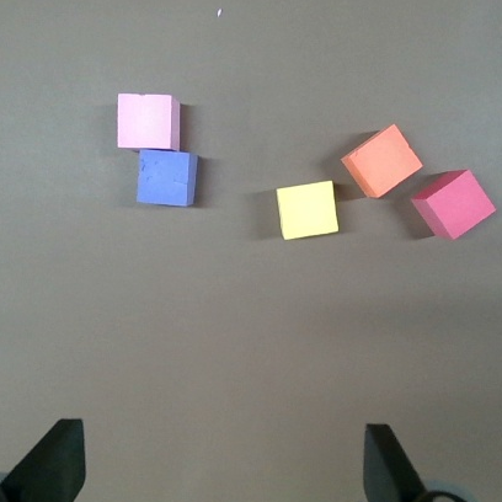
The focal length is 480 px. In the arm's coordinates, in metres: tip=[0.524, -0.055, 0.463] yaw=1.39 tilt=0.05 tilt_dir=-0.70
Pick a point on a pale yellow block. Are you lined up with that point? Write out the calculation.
Pale yellow block: at (306, 207)
Going straight down, the gripper lands at: (257, 267)
Error right in the picture ≈ 0.060 m
Error up in the picture ≈ 0.079 m
Picture right, in the arm's axes = (cos(yaw), sin(yaw)) = (cos(1.39), sin(1.39)) = (0.180, 0.984)
Picture up, in the arm's axes = (-sin(yaw), cos(yaw)) = (-0.984, 0.180)
Move = error right × picture right + error up × picture up = 0.060 × (0.180, 0.984) + 0.079 × (-0.984, 0.180) = (-0.067, 0.073) m
Target = tip + move = (0.524, -0.055) + (-0.067, 0.073) = (0.457, 0.018) m
Distance to move = √((-0.067)² + 0.073²) = 0.099 m
Lined up (within 0.02 m)? 0.099 ≥ 0.02, so no
